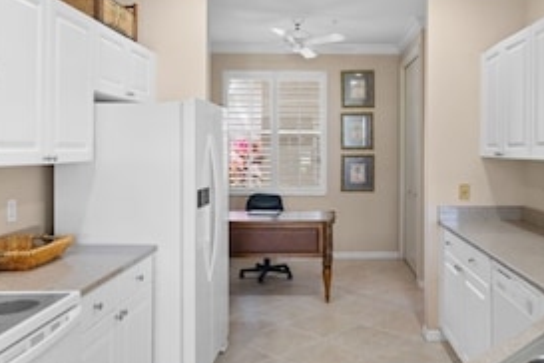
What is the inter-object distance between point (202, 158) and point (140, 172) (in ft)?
1.19

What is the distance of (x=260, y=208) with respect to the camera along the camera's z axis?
6.34 metres

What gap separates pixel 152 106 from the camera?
2846 millimetres

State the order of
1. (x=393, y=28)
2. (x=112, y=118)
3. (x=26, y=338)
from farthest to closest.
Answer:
(x=393, y=28) → (x=112, y=118) → (x=26, y=338)

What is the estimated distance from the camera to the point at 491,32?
3.94 metres

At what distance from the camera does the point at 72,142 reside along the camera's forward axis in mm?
2555

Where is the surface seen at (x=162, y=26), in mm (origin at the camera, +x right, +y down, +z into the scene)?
(-826, -1163, 3801)

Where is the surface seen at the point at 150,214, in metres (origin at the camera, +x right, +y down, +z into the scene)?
(-0.68, 0.17, 2.91)

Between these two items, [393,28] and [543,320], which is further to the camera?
[393,28]

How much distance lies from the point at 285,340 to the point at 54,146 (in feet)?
7.85

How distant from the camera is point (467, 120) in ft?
13.0

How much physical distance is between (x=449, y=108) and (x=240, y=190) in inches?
131

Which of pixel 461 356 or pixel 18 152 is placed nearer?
pixel 18 152

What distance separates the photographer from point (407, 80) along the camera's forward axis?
6.29 m

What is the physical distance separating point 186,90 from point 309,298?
7.87 ft

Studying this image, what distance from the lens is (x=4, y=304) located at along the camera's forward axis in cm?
180

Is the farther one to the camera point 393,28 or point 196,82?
point 393,28

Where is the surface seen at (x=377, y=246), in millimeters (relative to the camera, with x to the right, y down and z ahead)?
(1319, 793, 6807)

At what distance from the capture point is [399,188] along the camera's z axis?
6.75 metres

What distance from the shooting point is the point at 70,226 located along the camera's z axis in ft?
9.58

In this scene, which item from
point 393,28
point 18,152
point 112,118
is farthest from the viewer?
point 393,28

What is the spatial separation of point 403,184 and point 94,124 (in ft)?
15.0

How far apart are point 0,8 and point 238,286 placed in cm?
404
